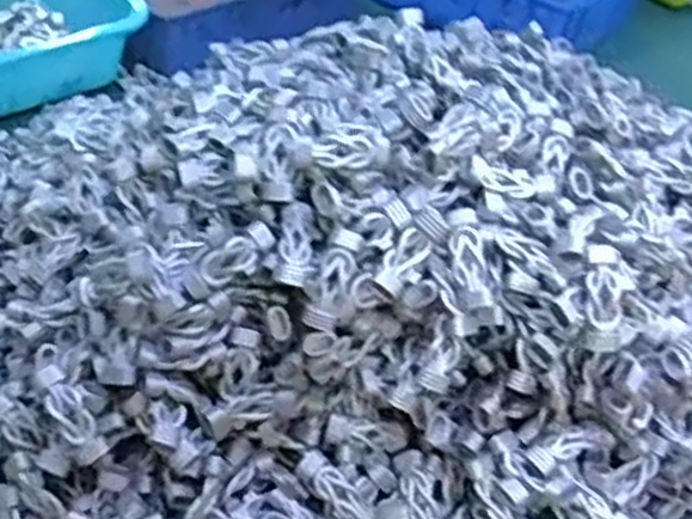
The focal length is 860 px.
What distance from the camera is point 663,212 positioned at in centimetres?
46.6

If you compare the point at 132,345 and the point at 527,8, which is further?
the point at 527,8

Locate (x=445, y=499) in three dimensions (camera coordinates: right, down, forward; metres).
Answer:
(0.047, 0.117, 0.427)

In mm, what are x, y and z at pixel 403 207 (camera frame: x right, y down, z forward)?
(24, -23, 389)

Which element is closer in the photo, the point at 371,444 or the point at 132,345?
the point at 132,345

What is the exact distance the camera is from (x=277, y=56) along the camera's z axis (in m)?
0.498

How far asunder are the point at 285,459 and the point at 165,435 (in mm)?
70

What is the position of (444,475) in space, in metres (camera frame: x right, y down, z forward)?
(0.046, 0.106, 0.428)

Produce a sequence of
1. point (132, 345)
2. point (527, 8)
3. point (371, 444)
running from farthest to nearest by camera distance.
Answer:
point (527, 8) > point (371, 444) > point (132, 345)

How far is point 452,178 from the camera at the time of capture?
411 mm

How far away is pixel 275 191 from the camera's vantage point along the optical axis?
395 mm

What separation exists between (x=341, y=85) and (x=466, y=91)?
6.5cm

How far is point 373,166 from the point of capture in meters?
0.400

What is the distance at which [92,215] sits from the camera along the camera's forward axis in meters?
0.422

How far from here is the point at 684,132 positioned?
1.568ft

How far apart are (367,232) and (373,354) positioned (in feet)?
0.203

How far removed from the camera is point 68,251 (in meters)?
0.424

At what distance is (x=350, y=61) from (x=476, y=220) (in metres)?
0.119

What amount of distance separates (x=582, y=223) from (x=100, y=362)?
22.6 centimetres

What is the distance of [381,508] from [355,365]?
0.068 meters

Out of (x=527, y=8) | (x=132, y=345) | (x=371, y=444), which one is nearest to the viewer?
(x=132, y=345)

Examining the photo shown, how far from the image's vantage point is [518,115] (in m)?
0.452
